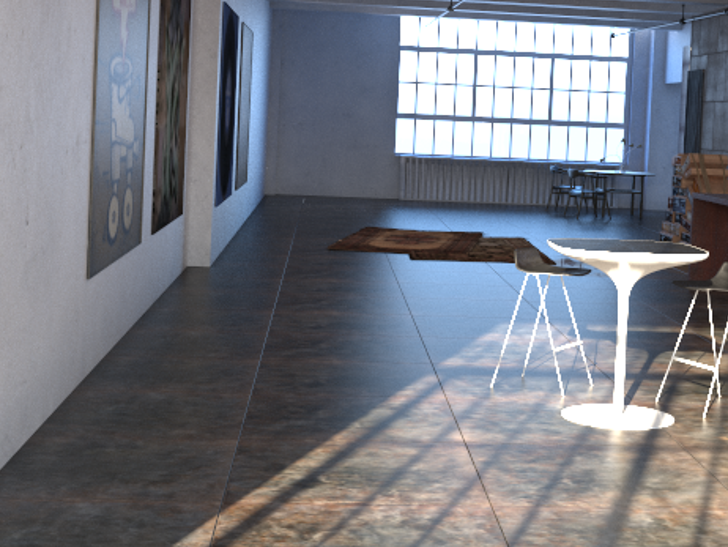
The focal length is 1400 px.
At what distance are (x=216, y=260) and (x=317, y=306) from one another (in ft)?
11.3

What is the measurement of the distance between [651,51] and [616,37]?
0.77 metres

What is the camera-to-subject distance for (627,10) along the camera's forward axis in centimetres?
2168

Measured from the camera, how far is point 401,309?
1165 cm

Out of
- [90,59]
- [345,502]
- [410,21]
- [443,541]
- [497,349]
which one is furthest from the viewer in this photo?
[410,21]

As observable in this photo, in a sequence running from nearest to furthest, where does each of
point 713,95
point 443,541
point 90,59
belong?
point 443,541
point 90,59
point 713,95

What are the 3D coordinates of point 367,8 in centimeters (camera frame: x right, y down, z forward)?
(6, -483, 2529)

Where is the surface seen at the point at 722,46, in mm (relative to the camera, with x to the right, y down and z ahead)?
(5034, -3183, 19125)

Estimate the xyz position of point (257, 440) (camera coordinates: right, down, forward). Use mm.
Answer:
(-505, 801, 6900)

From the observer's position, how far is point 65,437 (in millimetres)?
6866

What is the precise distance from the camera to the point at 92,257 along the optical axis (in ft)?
27.3

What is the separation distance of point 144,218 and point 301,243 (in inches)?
259

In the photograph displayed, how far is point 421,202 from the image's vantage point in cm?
2649

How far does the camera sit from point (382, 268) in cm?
1471

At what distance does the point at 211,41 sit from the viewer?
14.0m

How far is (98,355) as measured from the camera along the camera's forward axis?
8.82m

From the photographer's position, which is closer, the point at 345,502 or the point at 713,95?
the point at 345,502

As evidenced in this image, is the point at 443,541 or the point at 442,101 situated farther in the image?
the point at 442,101

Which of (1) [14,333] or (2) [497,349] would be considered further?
(2) [497,349]

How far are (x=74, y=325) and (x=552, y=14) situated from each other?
16911 mm

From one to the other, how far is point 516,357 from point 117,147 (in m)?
2.98

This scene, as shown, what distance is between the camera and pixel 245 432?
7.06m

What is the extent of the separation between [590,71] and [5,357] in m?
22.3
